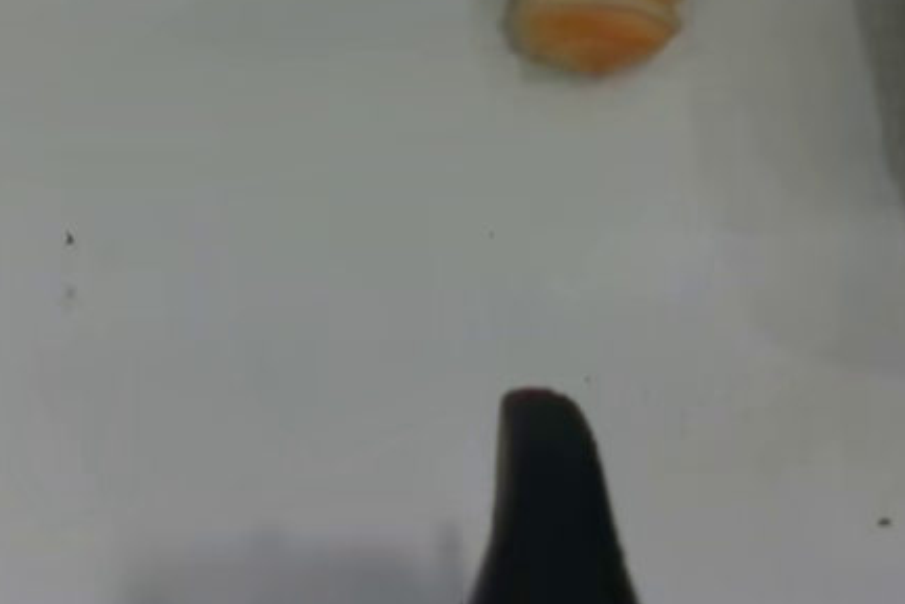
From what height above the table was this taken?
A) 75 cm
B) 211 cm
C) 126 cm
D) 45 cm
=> D) 45 cm
